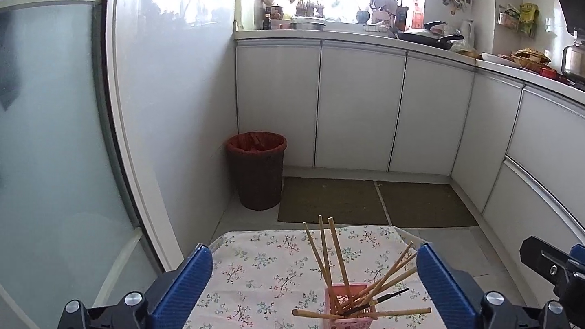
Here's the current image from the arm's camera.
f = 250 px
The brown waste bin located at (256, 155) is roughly 230 millimeters across.
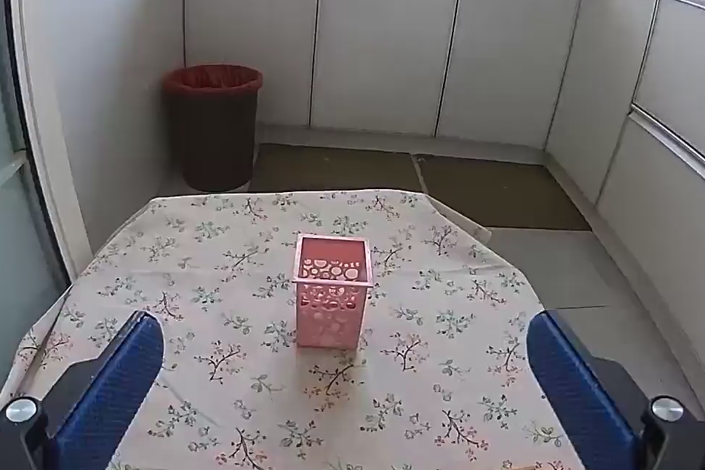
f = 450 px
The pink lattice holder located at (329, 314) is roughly 68 millimeters across.
